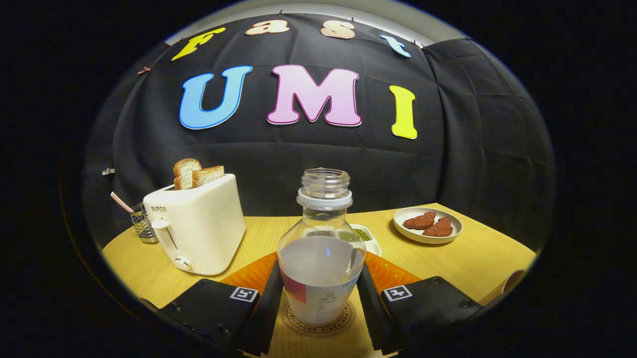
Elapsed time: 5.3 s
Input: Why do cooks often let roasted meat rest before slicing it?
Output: Resting helps the meat hold on to more of its juices when it is cut.
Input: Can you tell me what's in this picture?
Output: A gripper is at a clear plastic bottle on a table, with a toaster holding bread and a dish of reddish-brown food nearby, in front of a black cloth with colorful letters.
Input: Measure the point at (275, 264) to the white toaster at (196, 228), straight line. [mm] No need to be exact. Write numbers in words.
Output: One hundred thirty millimetres.
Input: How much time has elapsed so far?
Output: 5.3 seconds have elapsed.
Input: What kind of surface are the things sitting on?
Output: A light wood-colored table
Input: Any idea how far the point at (320, 93) is from the point at (359, 150)? [mm] No need to be exact. Write numbers in words.
Output: Two hundred eighty-six millimetres.
